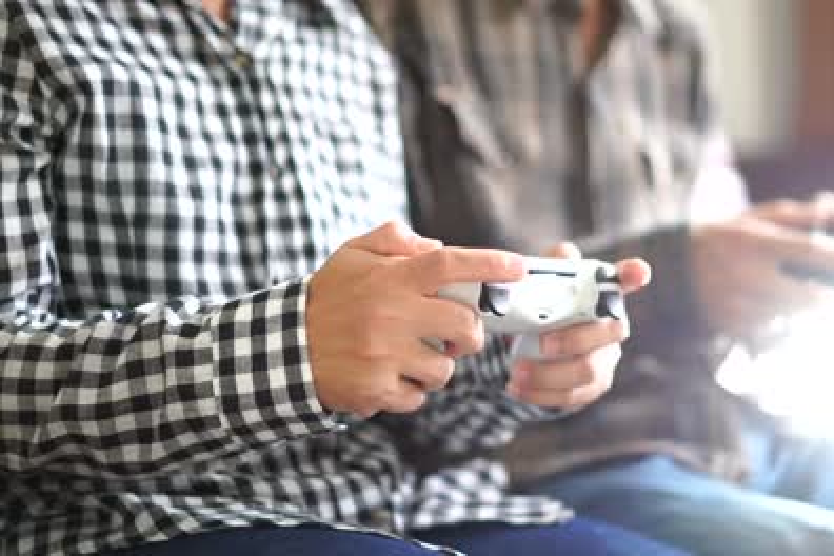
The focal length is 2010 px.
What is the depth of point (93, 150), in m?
1.486
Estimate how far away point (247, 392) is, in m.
1.364
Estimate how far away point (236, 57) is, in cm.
158.8
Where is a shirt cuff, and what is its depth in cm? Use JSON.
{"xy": [268, 367], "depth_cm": 135.8}
